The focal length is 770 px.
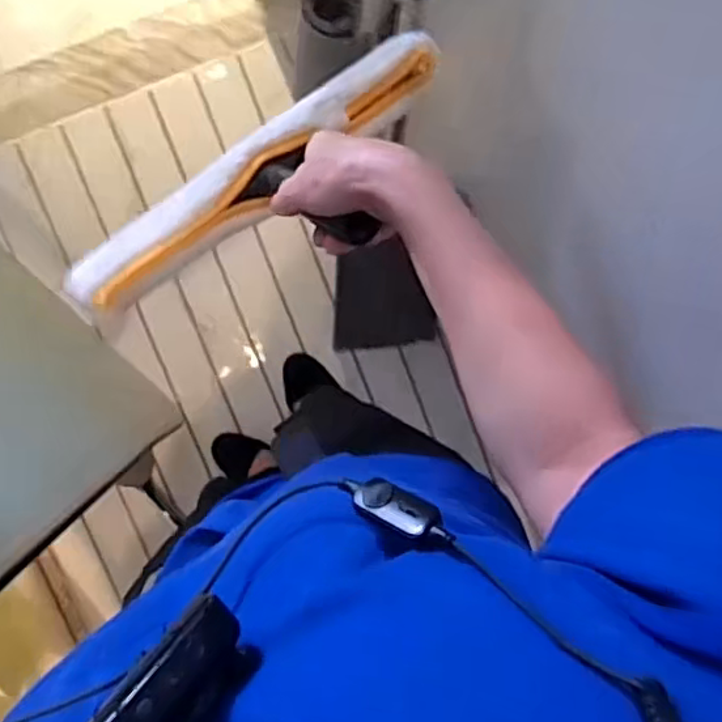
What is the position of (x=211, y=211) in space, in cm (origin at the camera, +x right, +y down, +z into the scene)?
(-11.6, -11.4, 59.4)

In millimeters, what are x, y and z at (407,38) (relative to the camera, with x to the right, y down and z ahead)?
(35, -250, 624)

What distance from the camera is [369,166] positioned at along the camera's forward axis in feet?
1.559

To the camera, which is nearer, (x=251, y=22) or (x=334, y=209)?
(x=334, y=209)

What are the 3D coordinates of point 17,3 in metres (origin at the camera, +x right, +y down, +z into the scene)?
(-0.580, -0.599, 1.312)

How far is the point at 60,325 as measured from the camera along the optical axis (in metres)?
1.142

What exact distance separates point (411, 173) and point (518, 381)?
0.462 feet

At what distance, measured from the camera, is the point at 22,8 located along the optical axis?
51.96 inches

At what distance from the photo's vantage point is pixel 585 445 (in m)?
0.395

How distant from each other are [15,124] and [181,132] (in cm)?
25.5

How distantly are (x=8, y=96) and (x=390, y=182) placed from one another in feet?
3.150

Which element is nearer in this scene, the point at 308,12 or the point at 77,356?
the point at 308,12

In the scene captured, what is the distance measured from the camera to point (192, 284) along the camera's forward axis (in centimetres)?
123.1

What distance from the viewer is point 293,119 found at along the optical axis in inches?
24.32

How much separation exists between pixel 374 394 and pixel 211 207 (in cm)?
73.3

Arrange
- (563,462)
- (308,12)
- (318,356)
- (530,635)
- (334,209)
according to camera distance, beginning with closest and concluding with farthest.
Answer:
(530,635)
(563,462)
(334,209)
(308,12)
(318,356)

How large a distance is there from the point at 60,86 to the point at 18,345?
415mm

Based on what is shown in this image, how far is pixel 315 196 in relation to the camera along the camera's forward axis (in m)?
0.501

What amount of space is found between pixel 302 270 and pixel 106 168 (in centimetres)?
36.8

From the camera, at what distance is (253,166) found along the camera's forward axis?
0.605 meters

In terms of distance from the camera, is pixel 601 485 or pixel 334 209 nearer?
pixel 601 485

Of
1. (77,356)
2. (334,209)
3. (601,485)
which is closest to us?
(601,485)

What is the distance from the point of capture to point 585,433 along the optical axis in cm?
39.7
